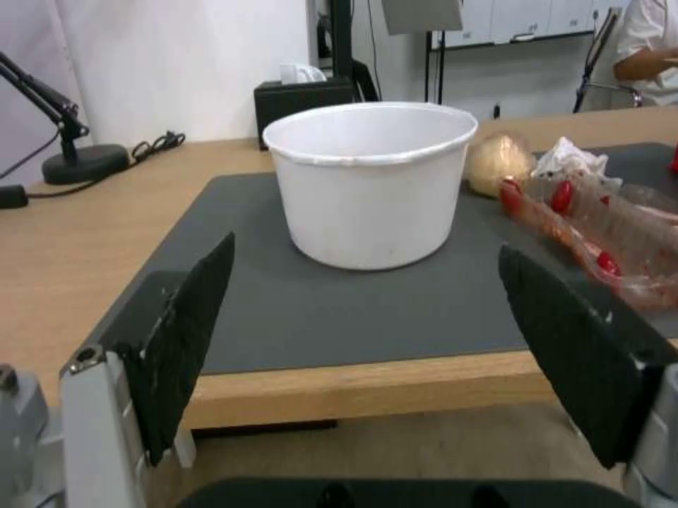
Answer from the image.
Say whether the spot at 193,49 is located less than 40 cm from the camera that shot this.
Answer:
No
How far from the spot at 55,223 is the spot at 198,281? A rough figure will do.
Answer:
Approximately 55 cm
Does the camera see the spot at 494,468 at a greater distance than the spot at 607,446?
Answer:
Yes
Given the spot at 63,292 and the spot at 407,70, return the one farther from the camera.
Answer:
The spot at 407,70
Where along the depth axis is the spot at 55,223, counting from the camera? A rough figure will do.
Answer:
Approximately 50 cm
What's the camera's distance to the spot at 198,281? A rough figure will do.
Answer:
Approximately 10 cm
